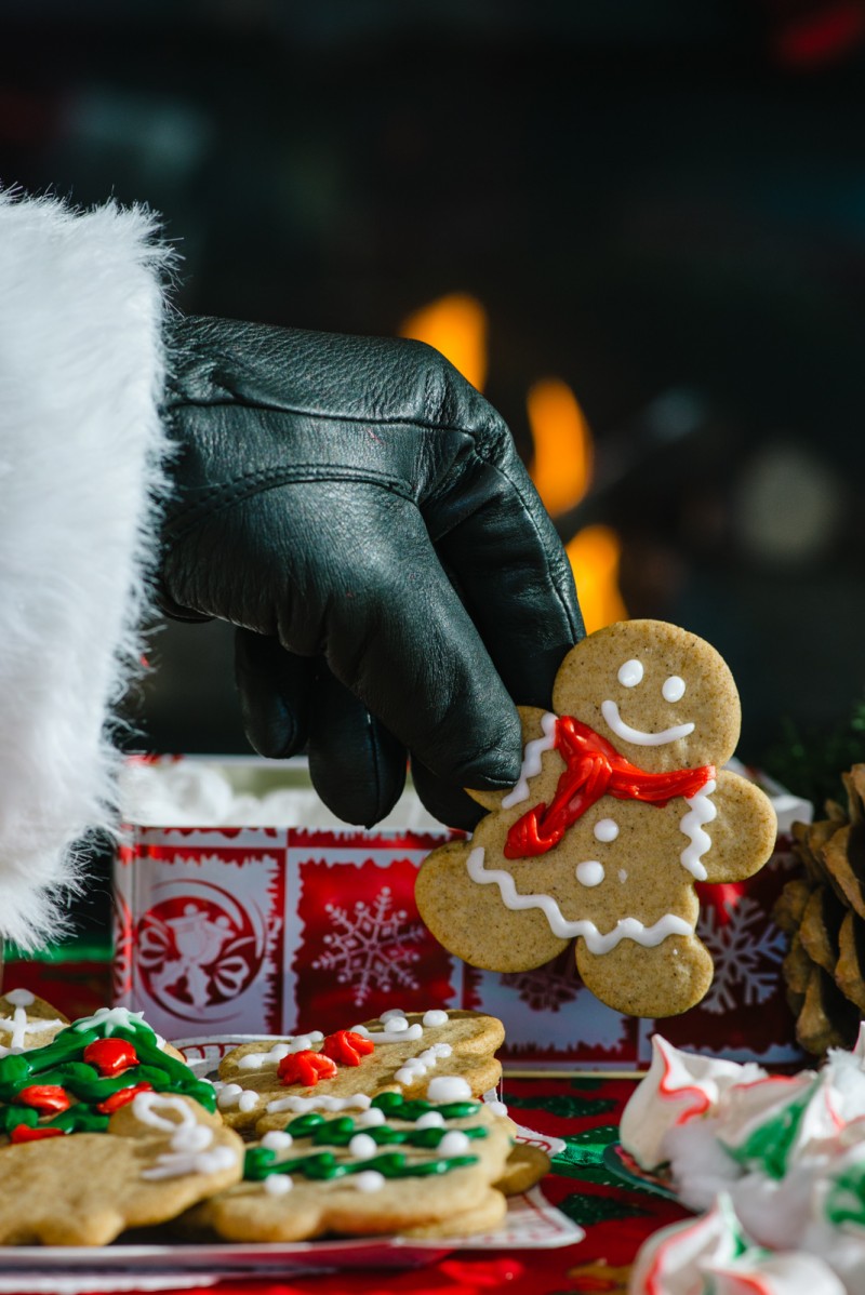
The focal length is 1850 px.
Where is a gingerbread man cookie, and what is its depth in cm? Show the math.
Position in the image: (610, 826)
Endpoints: (536, 966), (700, 640)
Size in pixels = √((700 - 536)² + (966 - 640)²) = 365 px
Physical size ≈ 9.1 cm
Depth = focal length · physical size / size in pixels = 1850 · 9.1 / 365 = 46.1 cm
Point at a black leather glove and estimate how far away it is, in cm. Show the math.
Position in the image: (362, 560)
Endpoints: (235, 322), (476, 819)
Size in pixels = √((476 - 235)² + (819 - 322)²) = 552 px
Physical size ≈ 13.5 cm
Depth = focal length · physical size / size in pixels = 1850 · 13.5 / 552 = 45.2 cm
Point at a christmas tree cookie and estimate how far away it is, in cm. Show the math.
Position in the image: (369, 1172)
Endpoints: (181, 1222), (509, 1144)
Size in pixels = √((509 - 181)² + (1222 - 1144)²) = 337 px
Physical size ≈ 7.1 cm
Depth = focal length · physical size / size in pixels = 1850 · 7.1 / 337 = 39.0 cm
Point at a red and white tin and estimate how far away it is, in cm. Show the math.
Position in the image: (378, 949)
Endpoints: (114, 897), (782, 1001)
Size in pixels = √((782 - 114)² + (1001 - 897)²) = 676 px
Physical size ≈ 18.4 cm
Depth = focal length · physical size / size in pixels = 1850 · 18.4 / 676 = 50.4 cm
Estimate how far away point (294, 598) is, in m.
0.437
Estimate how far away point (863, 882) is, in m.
0.476
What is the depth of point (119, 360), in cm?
41.6
